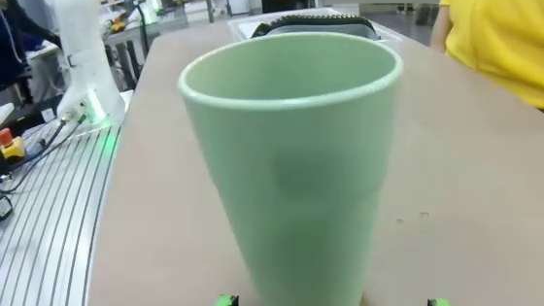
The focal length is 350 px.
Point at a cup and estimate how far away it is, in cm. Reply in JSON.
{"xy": [291, 180], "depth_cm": 11.2}
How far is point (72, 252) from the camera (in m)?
0.459
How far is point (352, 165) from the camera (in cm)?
11.5
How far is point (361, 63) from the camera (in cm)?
14.8
